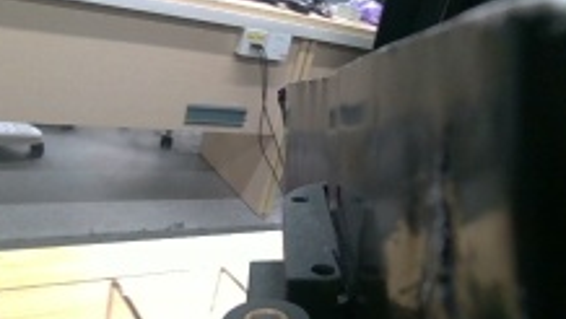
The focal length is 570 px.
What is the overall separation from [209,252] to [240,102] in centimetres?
124.0

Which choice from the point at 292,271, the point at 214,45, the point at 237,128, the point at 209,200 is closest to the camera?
the point at 292,271

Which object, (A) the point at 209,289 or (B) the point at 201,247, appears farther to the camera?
(B) the point at 201,247

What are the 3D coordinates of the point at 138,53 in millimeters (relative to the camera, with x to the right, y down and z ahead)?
(-408, -298, 1619)

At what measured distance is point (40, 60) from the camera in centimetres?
150.0

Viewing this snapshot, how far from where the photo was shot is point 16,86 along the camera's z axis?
1.498 meters

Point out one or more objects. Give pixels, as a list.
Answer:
- magazine (536,265)

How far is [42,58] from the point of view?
4.913ft

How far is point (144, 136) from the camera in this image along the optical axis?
2.529 m

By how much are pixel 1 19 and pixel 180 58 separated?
1.581ft

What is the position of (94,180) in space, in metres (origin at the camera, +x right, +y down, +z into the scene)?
(-0.675, 0.077, 2.018)

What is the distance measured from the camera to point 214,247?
2.160 ft

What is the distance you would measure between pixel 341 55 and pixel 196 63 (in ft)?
1.763

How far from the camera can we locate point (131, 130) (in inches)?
99.50

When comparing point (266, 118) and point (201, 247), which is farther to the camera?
point (266, 118)

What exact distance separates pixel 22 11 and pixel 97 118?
0.348 meters

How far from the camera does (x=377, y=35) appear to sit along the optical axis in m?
1.713

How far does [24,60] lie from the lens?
1.481m
